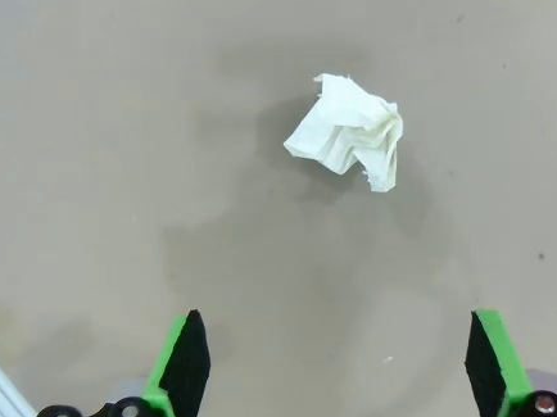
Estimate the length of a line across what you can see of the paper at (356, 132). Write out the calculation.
Physical size ≈ 4.6 cm
Endpoints: (309, 111), (395, 149)
Size in pixels = sqrt((395 - 309)^2 + (149 - 111)^2) = 94 px
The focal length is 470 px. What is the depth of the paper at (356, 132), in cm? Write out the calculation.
Distance from the camera = focal length * physical size / size in pixels = 470 * 4.6 / 94 = 23.0 cm
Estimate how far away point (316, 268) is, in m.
0.256
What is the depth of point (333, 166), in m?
0.235
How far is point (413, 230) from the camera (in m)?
0.259
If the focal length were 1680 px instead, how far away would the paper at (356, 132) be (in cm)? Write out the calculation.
Distance from the camera = focal length * physical size / size in pixels = 1680 * 4.6 / 94 = 82.2 cm
